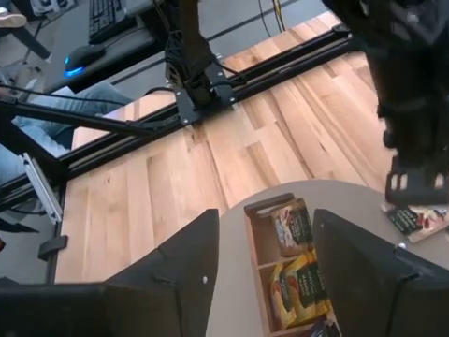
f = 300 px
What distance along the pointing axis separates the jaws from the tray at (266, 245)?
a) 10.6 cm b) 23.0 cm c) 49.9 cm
b
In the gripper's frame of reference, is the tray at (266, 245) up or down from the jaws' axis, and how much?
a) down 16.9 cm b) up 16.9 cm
a
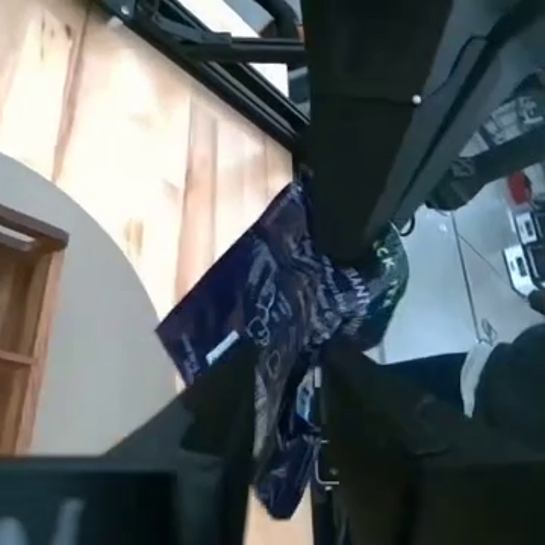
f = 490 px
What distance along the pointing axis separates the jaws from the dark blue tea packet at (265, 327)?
1.9 cm.
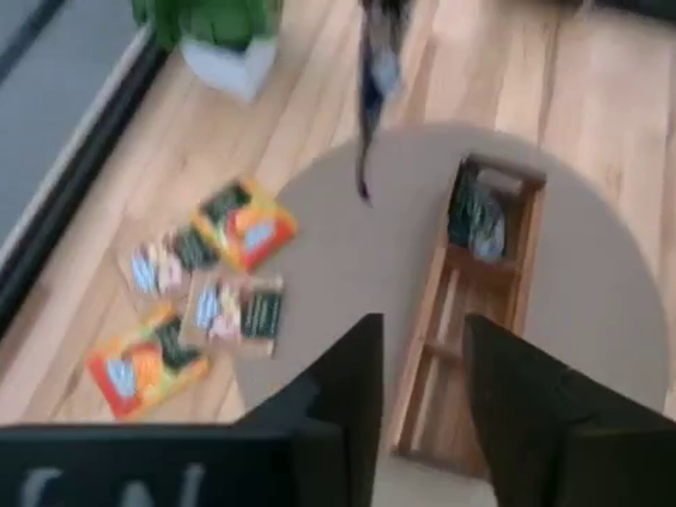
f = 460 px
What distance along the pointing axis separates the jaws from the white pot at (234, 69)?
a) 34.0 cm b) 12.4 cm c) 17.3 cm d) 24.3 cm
a
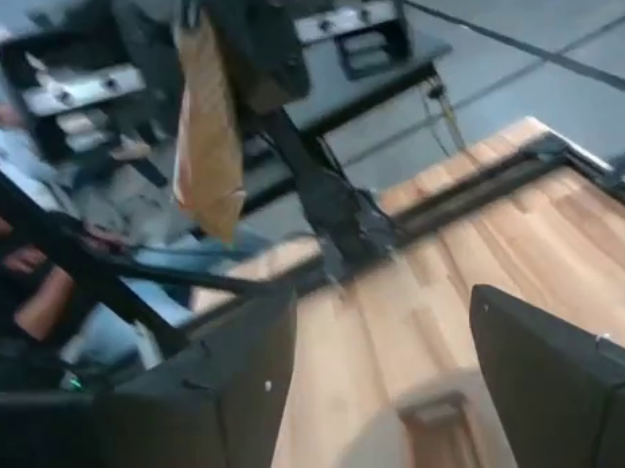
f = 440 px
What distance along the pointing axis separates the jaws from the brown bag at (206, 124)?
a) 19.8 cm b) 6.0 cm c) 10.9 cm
b
